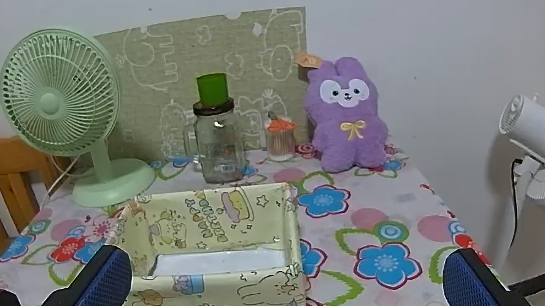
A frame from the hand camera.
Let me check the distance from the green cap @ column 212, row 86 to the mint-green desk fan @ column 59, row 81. 0.249 m
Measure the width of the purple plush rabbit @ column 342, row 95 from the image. 0.117 m
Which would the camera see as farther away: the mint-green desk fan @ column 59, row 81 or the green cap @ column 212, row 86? the green cap
